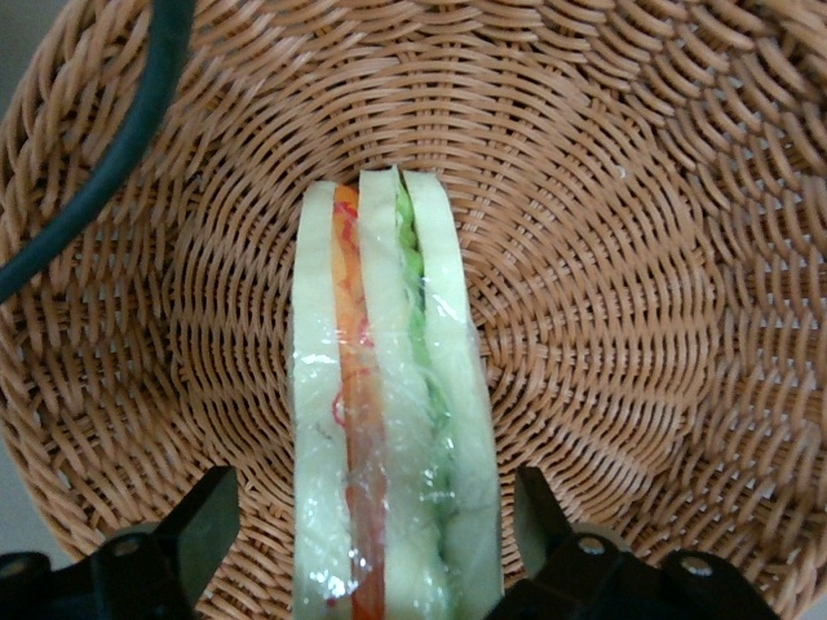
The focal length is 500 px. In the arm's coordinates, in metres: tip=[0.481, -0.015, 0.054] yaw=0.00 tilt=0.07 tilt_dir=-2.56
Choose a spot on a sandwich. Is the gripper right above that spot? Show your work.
Sandwich: pixel (388, 388)
Spot straight below the gripper: (379, 477)
Error right in the picture ≈ 0.007 m
Error up in the picture ≈ 0.040 m
Picture right, in the arm's axes = (cos(yaw), sin(yaw)) = (cos(0.00), sin(0.00)) = (1.000, 0.000)
Picture up, in the arm's axes = (-sin(yaw), cos(yaw)) = (0.000, 1.000)
Move = error right · picture right + error up · picture up = 0.007 · (1.000, 0.000) + 0.040 · (0.000, 1.000) = (0.007, 0.040) m
New position = tip + move = (0.481, -0.015) + (0.007, 0.040) = (0.488, 0.025) m
Length of the move = √(0.007² + 0.040²) = 0.041 m
Lined up (within 0.02 m)? 0.041 ≥ 0.02, so no
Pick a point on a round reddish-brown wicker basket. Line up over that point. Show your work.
Round reddish-brown wicker basket: pixel (606, 258)
Spot straight below the gripper: (379, 477)
Error right in the picture ≈ 0.080 m
Error up in the picture ≈ 0.067 m
Picture right, in the arm's axes = (cos(yaw), sin(yaw)) = (cos(0.00), sin(0.00)) = (1.000, 0.000)
Picture up, in the arm's axes = (-sin(yaw), cos(yaw)) = (0.000, 1.000)
Move = error right · picture right + error up · picture up = 0.080 · (1.000, 0.000) + 0.067 · (0.000, 1.000) = (0.080, 0.067) m
New position = tip + move = (0.481, -0.015) + (0.080, 0.067) = (0.561, 0.052) m
Length of the move = √(0.080² + 0.067²) = 0.104 m
Lined up to begin with (within 0.02 m)? 0.104 ≥ 0.02, so no
